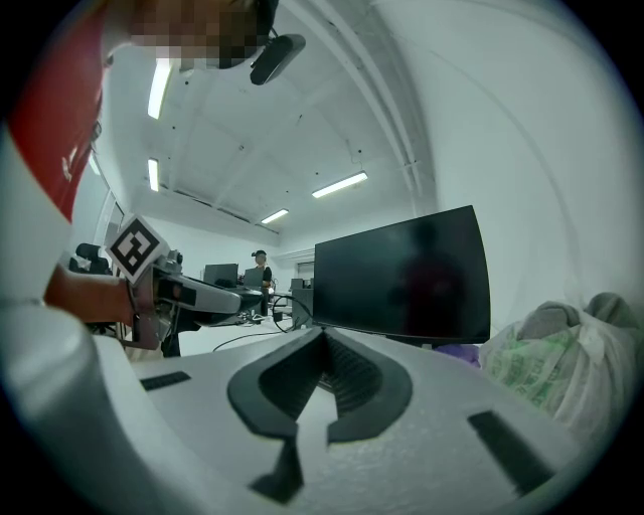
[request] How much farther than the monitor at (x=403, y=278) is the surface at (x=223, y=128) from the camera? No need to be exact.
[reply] approx. 1.5 meters
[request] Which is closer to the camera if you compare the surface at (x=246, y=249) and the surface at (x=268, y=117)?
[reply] the surface at (x=268, y=117)
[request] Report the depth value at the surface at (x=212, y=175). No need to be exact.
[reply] approx. 3.0 meters
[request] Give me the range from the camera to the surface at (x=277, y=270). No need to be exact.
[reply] approx. 5.7 meters
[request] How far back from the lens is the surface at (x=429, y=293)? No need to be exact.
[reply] approx. 0.4 meters
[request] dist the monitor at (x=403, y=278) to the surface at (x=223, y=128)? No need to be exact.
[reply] approx. 3.4 meters
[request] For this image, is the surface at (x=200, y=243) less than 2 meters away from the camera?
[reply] no
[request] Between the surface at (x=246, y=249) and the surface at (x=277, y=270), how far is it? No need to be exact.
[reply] approx. 1.4 meters
